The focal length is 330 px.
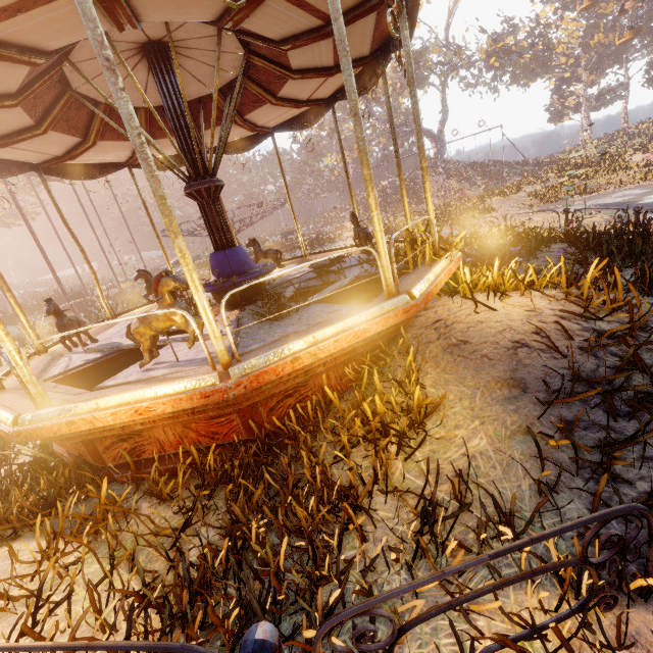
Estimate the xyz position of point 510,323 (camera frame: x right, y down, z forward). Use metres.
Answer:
(1.95, -0.03, 3.46)

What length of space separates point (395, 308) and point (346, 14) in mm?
3962

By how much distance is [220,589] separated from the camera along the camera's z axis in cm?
230

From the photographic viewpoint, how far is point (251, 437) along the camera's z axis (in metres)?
3.41

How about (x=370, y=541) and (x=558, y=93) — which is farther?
(x=558, y=93)

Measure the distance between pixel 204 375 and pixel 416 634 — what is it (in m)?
2.21

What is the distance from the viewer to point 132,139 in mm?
2350

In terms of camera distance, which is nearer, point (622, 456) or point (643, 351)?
point (622, 456)

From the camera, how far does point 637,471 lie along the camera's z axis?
7.04 feet

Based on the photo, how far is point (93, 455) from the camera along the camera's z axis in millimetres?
3633

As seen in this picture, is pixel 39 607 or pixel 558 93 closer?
pixel 39 607

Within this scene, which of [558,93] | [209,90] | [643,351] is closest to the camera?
[643,351]

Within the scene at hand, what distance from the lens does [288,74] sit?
5.67 meters

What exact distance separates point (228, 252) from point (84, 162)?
438cm

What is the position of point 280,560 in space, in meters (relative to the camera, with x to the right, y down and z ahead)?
(-0.29, 1.44, 2.01)

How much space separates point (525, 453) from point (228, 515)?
2.54m

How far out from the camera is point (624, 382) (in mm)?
2412

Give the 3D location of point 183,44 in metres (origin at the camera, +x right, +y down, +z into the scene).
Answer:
(-2.25, -4.43, 5.13)

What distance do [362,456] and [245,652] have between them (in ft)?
6.19

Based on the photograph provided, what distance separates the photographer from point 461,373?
325 centimetres

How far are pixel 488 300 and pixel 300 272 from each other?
4749 mm

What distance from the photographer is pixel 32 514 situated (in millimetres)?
3406

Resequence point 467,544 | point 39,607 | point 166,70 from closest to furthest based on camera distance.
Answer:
point 467,544 → point 39,607 → point 166,70
